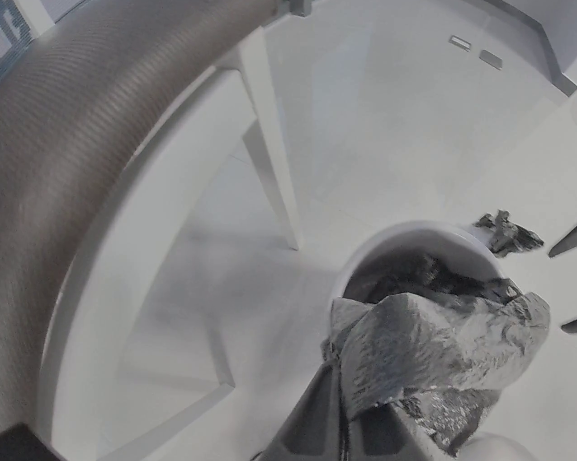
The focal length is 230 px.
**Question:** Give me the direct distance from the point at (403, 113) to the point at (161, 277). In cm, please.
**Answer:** Roughly 77.0 centimetres.

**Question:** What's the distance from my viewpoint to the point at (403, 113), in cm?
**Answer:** Roughly 59.1 centimetres.

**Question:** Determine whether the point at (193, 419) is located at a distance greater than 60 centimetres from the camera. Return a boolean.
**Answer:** False

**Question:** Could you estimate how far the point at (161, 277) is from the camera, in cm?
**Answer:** Roughly 50.7 centimetres.

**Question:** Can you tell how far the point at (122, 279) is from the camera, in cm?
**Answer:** Roughly 10.5 centimetres.

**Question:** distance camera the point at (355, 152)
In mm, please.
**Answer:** Roughly 558 millimetres.

